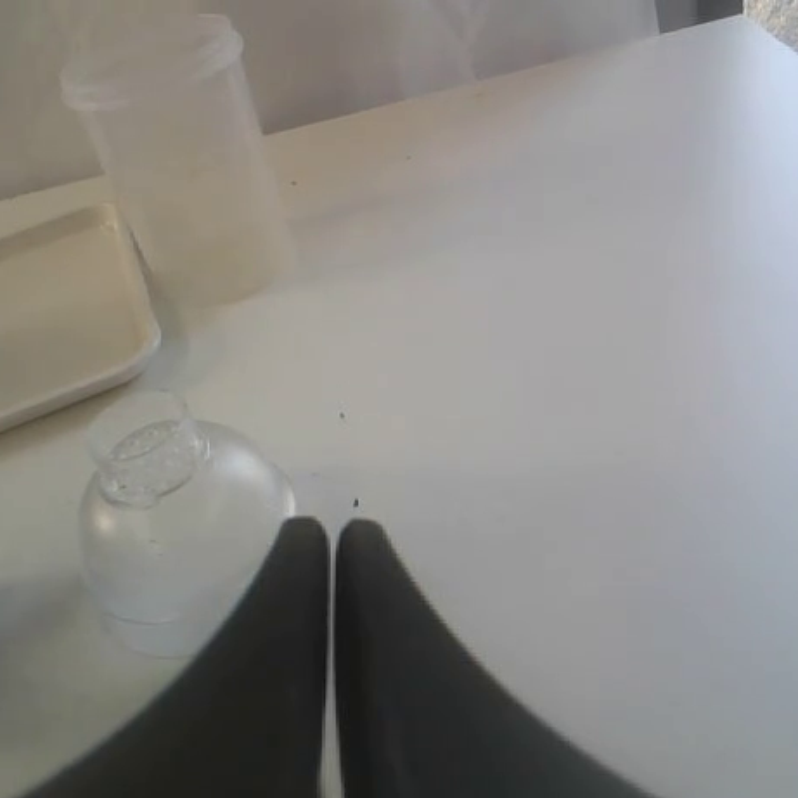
For a two-finger grasp, how wide is the frosted translucent tumbler at <161, 99>?
Answer: Just about 8.8 centimeters.
What is the real-world size of the frosted translucent tumbler at <161, 99> at its longest?
Answer: That's around 15.5 centimeters.
the frosted translucent tumbler at <161, 99> vs the white tray, which is further away
Answer: It would be the white tray.
